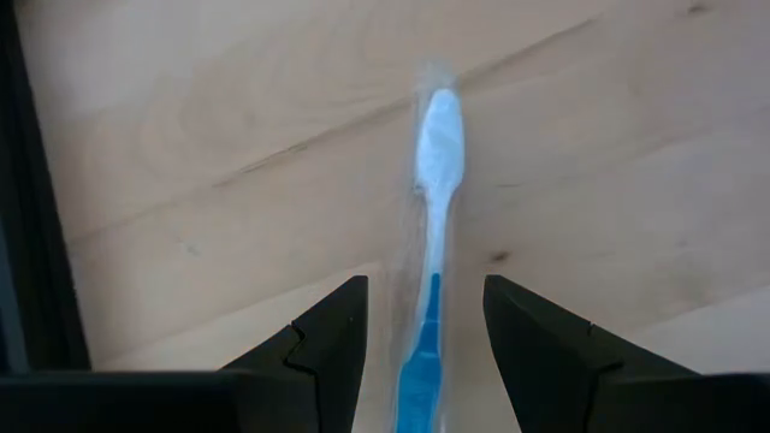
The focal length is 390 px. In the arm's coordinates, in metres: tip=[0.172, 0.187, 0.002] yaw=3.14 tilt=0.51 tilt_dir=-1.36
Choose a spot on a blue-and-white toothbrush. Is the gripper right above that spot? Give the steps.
Blue-and-white toothbrush: at (436, 181)
Spot straight below the gripper: (425, 287)
Gap right in the picture ≈ 0.004 m
Gap up in the picture ≈ 0.032 m
Picture right, in the arm's axes = (cos(yaw), sin(yaw)) = (cos(3.14), sin(3.14)) = (-1.000, 0.002)
Picture up, in the arm's axes = (-sin(yaw), cos(yaw)) = (-0.002, -1.000)
Move = gap right × picture right + gap up × picture up = 0.004 × (-1.000, 0.002) + 0.032 × (-0.002, -1.000) = (-0.004, -0.032) m
Target = tip + move = (0.172, 0.187) + (-0.004, -0.032) = (0.168, 0.155) m
Length of the move = √((-0.004)² + (-0.032)²) = 0.032 m
Lined up (within 0.02 m)? 0.032 ≥ 0.02, so no
